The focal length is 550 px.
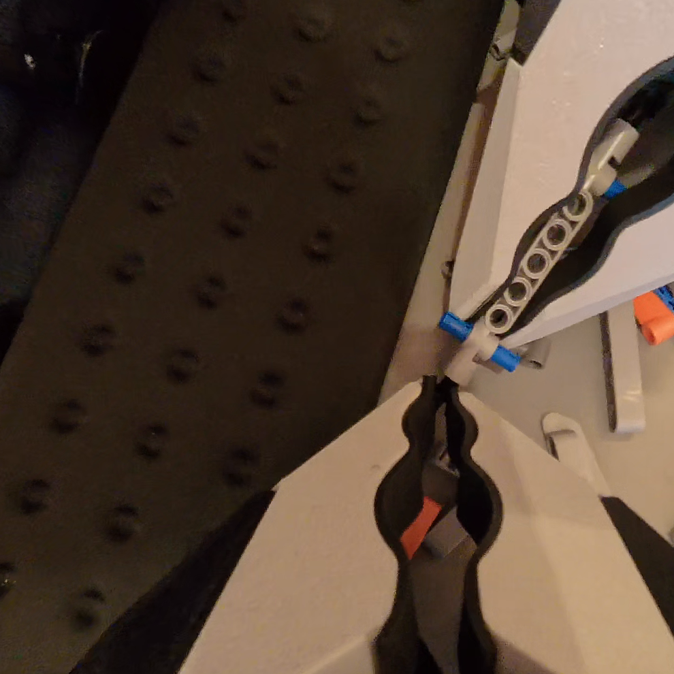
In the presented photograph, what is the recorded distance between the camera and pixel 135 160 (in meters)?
0.181

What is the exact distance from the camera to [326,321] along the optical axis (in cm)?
15.5

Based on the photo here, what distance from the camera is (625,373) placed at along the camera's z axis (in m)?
0.148

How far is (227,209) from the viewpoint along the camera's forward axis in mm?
171

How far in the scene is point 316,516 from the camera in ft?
0.285

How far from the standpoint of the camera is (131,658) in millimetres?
66

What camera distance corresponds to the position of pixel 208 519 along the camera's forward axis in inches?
5.55

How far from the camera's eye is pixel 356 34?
18.5 cm

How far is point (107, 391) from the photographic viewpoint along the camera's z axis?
0.158 metres
